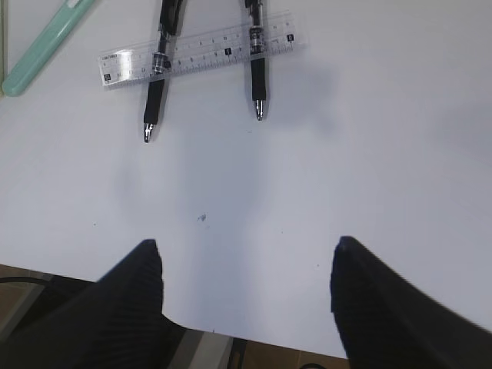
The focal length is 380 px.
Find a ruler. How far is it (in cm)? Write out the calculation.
Pixel: (128, 65)
Endpoints: (100, 73), (298, 29)
Size in the image = √((298 − 100)² + (73 − 29)²) = 203 px
Real size ≈ 16.4 cm
Depth = focal length × real size ÷ size in the image = 380 × 16.4 ÷ 203 = 30.7 cm
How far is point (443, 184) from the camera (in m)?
0.31
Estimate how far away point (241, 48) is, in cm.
30.0
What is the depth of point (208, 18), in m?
0.31
